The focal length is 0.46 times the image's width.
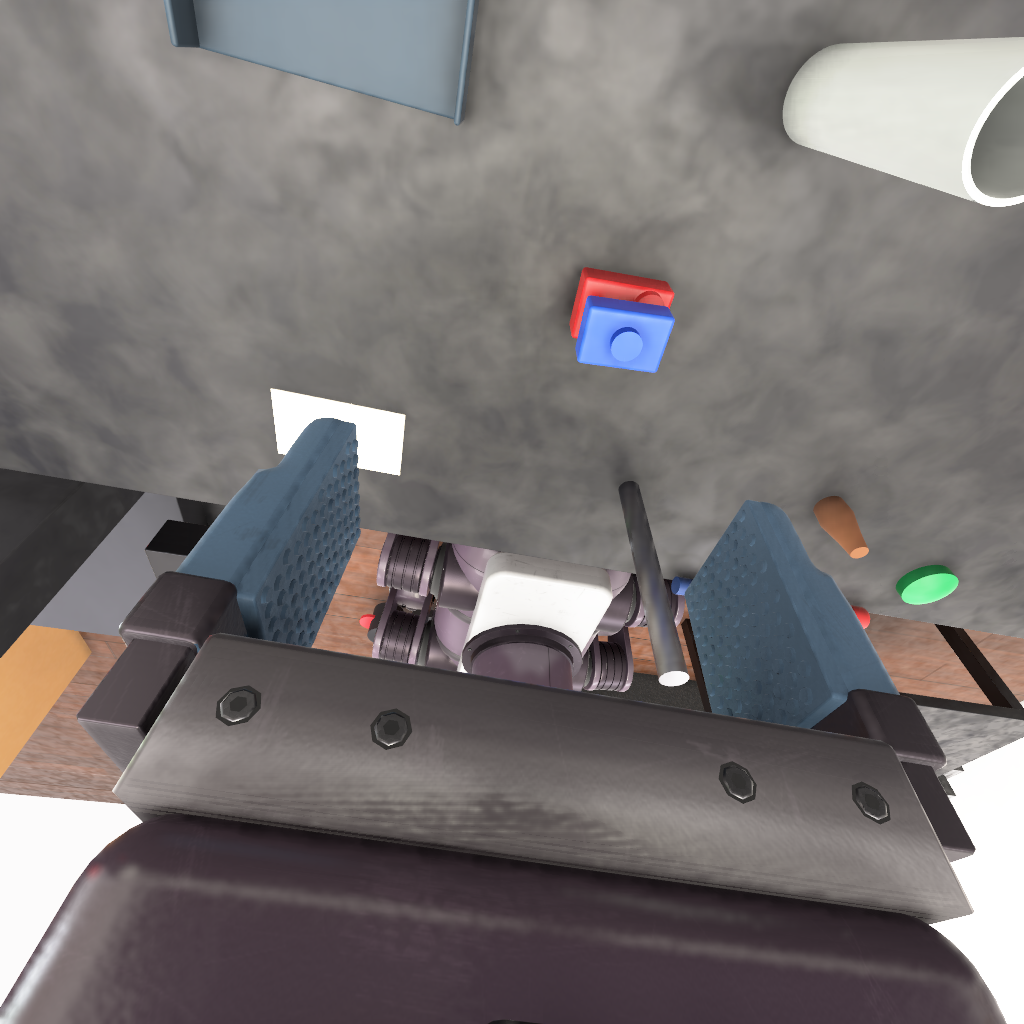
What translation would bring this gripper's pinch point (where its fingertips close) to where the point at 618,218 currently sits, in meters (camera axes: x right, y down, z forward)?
(0.049, -0.156, 0.131)

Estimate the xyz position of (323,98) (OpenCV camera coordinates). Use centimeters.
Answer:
(-8.8, -19.2, 23.1)

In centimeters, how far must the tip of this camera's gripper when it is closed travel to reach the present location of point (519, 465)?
24.5

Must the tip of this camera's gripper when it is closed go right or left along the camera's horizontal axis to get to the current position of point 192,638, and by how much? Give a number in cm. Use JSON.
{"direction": "left", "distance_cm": 5.1}

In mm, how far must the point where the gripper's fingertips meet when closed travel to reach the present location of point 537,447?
236

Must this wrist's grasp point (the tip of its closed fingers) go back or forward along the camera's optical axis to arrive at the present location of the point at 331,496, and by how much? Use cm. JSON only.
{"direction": "back", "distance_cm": 2.7}

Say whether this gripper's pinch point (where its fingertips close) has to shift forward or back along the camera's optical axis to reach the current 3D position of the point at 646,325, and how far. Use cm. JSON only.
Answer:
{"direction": "forward", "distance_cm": 12.5}

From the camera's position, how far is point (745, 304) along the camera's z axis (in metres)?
0.290

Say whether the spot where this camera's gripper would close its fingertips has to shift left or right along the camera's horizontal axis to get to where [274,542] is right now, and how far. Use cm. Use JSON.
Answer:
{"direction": "left", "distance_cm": 4.8}

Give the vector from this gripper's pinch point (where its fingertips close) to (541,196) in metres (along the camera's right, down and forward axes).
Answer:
(0.008, -0.164, 0.125)

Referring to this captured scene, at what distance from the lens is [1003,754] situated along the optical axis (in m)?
2.111

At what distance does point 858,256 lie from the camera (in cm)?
27.2

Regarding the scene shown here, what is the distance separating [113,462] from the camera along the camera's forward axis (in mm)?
379

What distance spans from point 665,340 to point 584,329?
4.3 cm

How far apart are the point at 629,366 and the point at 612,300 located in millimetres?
35

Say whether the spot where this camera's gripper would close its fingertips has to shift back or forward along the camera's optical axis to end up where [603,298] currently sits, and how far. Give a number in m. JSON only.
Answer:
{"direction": "forward", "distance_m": 0.130}

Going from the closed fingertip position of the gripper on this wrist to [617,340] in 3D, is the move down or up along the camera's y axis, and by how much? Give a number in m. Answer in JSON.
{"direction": "up", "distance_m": 0.090}

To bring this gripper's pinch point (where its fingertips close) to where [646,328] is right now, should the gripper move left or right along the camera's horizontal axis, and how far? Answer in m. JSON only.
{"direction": "right", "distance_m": 0.062}

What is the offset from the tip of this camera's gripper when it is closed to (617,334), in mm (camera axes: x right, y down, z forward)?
(47, -92, 124)

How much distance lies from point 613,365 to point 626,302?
0.105ft
